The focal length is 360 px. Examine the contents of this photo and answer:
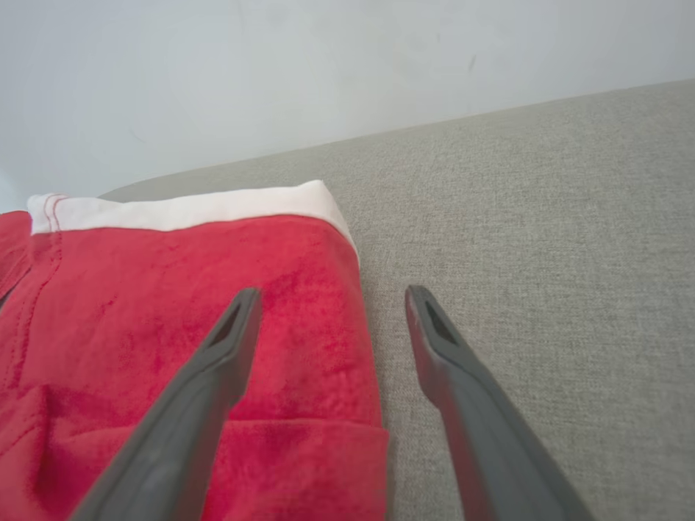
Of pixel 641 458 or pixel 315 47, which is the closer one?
pixel 641 458

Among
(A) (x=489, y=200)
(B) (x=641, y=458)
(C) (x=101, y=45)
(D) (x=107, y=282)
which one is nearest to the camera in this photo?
(B) (x=641, y=458)

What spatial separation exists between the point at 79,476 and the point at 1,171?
1.16 m

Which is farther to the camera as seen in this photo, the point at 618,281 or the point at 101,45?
the point at 101,45

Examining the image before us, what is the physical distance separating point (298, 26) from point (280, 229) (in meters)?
0.45

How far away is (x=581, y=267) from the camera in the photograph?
156 millimetres

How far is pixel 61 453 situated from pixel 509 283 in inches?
7.55

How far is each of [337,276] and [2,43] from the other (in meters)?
0.90

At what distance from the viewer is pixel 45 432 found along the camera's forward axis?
127mm

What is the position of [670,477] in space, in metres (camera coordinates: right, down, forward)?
(0.095, 0.063, 0.096)

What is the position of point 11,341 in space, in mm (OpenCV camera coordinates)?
(-149, 35, 150)

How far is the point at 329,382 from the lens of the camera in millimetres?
122

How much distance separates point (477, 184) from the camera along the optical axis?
0.23 meters

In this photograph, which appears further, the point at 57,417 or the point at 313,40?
the point at 313,40

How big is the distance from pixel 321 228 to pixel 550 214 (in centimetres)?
12.1

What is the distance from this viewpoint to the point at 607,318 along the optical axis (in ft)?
0.44

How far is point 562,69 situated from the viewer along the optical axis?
16.82 inches

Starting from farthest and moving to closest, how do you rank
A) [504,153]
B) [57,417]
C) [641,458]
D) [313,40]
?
[313,40] → [504,153] → [57,417] → [641,458]

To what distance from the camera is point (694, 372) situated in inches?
4.41

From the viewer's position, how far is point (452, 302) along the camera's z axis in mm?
165

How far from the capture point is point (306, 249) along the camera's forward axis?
14.7 cm

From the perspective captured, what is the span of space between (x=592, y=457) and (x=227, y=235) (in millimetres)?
155

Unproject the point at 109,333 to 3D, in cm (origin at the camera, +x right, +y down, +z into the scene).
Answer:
(-9.9, 3.1, 14.6)
